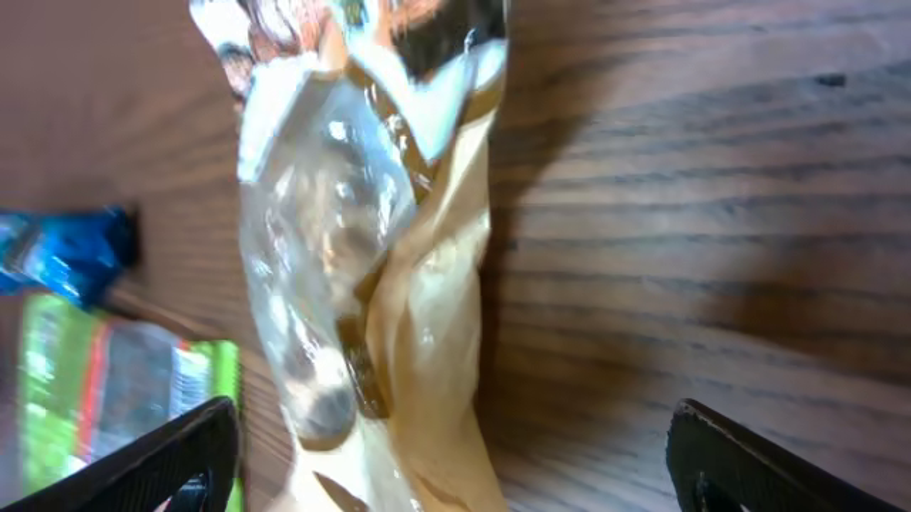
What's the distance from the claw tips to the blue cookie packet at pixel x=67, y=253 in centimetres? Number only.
25.7
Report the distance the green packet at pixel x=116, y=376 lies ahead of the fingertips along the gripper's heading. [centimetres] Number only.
13.2
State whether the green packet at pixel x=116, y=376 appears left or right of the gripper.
left
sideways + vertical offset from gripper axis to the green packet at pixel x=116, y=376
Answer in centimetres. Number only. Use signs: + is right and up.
[-18.9, -9.8]
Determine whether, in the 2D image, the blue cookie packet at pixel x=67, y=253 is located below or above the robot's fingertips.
above
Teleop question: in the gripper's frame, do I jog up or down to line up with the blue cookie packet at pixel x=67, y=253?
down
